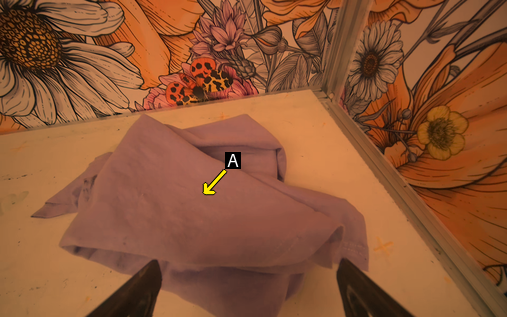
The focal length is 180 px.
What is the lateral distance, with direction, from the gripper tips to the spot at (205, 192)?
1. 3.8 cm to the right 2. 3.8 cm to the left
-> 2
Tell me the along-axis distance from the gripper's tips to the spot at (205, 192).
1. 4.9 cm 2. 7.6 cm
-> 2
